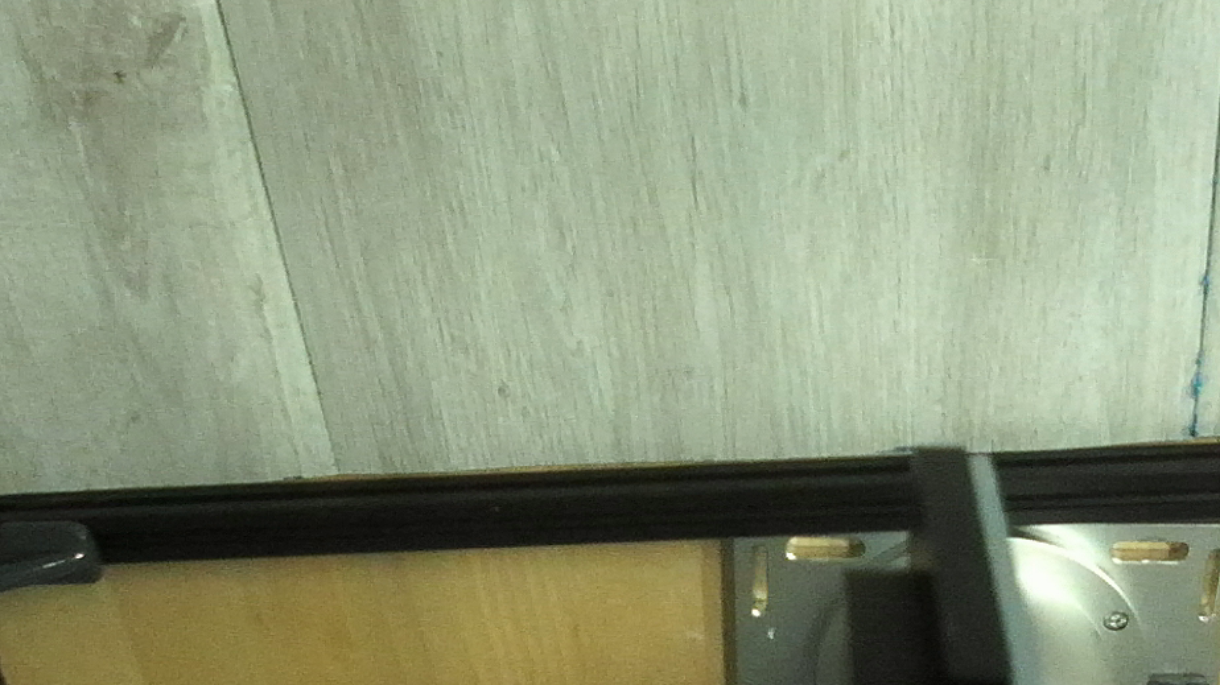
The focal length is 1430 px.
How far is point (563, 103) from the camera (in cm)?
44.9
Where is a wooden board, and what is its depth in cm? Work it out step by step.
Position in the image: (729, 79)
Edges: (258, 135), (1214, 135)
Apparent size = 1214 - 258 = 956 px
Actual size ≈ 30.4 cm
Distance = focal length * actual size / apparent size = 1430 * 30.4 / 956 = 45.5 cm
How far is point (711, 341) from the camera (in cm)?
48.9
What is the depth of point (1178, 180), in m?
0.459
